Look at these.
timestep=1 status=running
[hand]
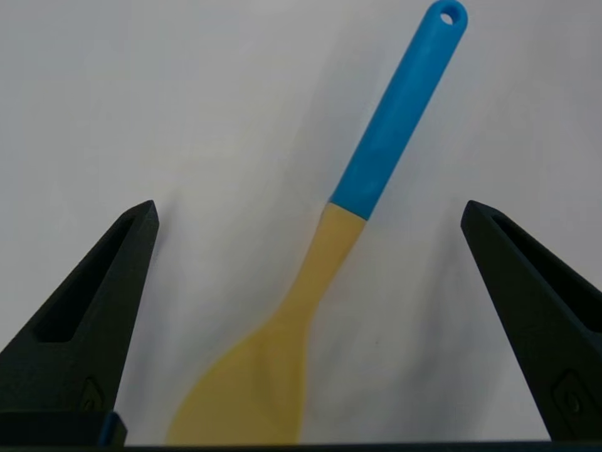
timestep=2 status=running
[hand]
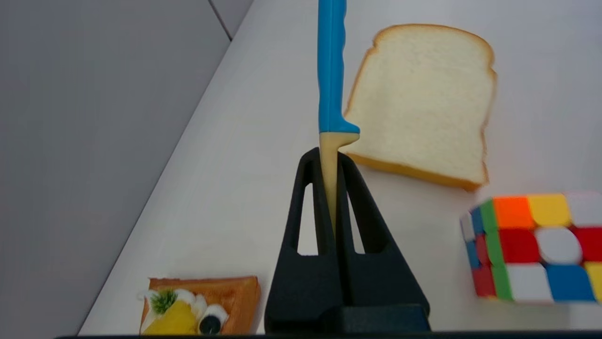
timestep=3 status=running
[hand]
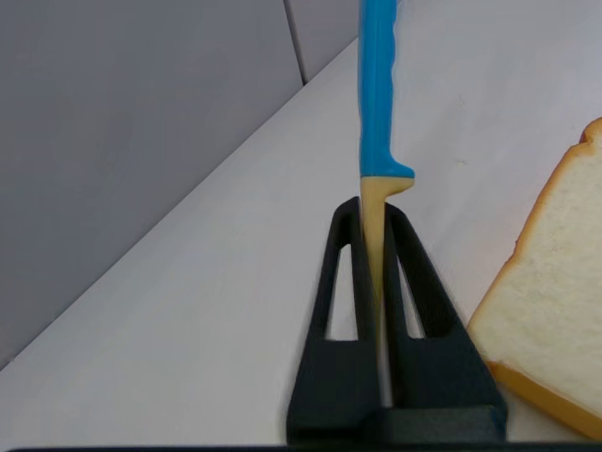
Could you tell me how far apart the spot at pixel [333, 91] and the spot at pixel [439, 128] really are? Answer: The distance is about 0.074 metres.
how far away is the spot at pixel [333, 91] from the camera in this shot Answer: Maybe 0.253 metres.
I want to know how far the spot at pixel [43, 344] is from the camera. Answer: Around 0.194 metres.
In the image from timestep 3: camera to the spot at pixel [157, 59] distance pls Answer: That's 0.184 metres.
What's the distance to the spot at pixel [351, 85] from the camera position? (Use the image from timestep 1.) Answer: 0.151 metres.
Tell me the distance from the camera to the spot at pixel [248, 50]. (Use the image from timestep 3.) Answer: Depth: 0.217 metres.
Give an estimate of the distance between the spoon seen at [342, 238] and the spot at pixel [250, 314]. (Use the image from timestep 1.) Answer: About 0.042 metres, straight-line.
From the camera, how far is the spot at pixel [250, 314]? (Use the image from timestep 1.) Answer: Roughly 0.143 metres.
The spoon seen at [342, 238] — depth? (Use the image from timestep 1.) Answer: 0.137 metres or so.
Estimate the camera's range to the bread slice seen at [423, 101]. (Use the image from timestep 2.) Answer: It's about 0.232 metres away.
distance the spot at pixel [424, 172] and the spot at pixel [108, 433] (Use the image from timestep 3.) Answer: Straight line: 0.179 metres.
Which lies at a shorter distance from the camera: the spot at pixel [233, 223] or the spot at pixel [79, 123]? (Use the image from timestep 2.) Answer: Closer: the spot at pixel [79, 123]
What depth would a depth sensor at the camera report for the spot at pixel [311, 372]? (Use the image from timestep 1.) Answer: It's about 0.144 metres away.
